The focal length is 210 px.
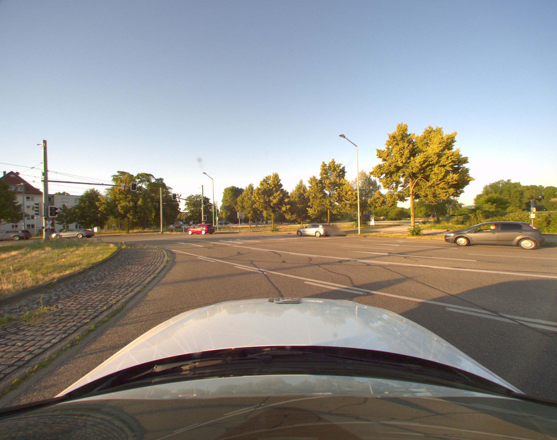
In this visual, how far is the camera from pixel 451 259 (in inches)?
317

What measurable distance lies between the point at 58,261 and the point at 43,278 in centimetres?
318

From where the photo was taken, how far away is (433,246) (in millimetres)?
12304

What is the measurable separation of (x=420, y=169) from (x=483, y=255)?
9.55m

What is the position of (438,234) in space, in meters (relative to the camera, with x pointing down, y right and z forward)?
(1.46, 14.74, 19.66)

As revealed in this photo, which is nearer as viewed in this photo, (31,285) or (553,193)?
(31,285)

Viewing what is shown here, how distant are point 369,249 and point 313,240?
19.8ft

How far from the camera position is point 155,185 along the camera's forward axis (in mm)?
49045

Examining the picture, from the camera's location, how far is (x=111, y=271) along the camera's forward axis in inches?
249

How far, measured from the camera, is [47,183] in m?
17.6

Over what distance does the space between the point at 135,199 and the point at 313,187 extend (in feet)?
113

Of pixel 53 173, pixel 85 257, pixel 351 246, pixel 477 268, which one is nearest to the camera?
pixel 477 268

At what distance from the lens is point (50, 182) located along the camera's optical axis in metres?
17.9

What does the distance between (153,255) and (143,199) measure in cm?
3882

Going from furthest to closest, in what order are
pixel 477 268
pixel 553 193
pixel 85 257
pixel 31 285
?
pixel 553 193 → pixel 85 257 → pixel 477 268 → pixel 31 285

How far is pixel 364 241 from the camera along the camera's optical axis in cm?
1592

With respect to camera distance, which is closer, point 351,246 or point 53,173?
point 351,246

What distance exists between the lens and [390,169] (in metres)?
19.3

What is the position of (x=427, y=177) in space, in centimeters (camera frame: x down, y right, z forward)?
(-386, 1360, 1956)

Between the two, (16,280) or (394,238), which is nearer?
(16,280)

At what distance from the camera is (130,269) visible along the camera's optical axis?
655 cm

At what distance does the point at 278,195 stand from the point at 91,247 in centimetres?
2305

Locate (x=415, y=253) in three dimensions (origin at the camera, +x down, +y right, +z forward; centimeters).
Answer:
(159, 613, 957)
